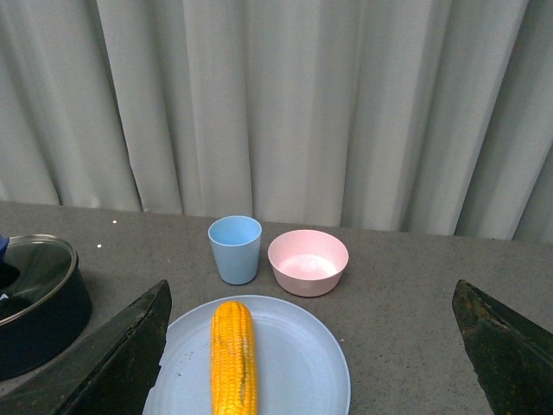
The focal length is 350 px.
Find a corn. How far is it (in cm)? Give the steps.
Position in the image: (233, 341)
Endpoints: (211, 357), (255, 357)
Size in pixels = 255 - 211 = 44 px
Actual size ≈ 4.6 cm
Depth = focal length · actual size / size in pixels = 350 · 4.6 / 44 = 36.6 cm
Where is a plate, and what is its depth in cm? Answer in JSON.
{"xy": [302, 367], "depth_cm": 39.1}
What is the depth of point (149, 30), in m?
0.53
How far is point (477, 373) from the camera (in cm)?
8.9
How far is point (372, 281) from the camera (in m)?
0.53
